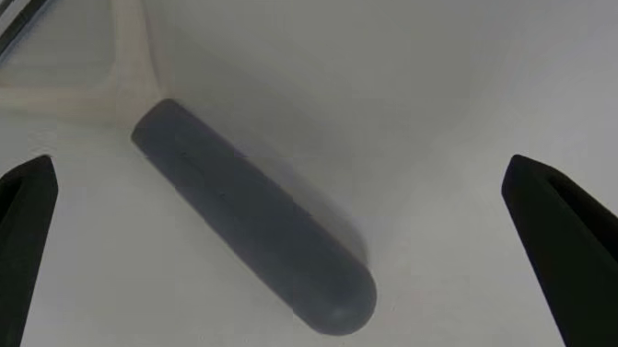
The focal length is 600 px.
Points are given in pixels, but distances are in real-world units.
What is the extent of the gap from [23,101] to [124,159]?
0.119 ft

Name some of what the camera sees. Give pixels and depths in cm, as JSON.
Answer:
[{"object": "peeler", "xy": [242, 222], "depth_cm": 16.2}]

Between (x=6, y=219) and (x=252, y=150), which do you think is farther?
(x=252, y=150)

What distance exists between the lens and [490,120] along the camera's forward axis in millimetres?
184

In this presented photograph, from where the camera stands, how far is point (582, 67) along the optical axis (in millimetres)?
185

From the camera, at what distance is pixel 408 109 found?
183 millimetres

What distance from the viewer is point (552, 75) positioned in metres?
0.185

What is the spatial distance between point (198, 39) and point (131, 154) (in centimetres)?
4.1

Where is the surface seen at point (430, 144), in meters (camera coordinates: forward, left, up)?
(0.184, -0.036, 0.008)

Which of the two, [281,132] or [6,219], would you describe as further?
[281,132]

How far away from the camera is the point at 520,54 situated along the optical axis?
0.604ft

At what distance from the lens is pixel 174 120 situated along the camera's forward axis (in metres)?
0.165

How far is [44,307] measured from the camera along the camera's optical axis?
181 millimetres

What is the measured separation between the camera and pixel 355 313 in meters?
0.163

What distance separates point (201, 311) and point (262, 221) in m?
0.043

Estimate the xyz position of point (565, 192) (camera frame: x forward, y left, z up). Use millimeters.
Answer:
(112, -45, -4)

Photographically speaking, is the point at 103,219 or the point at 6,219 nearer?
the point at 6,219
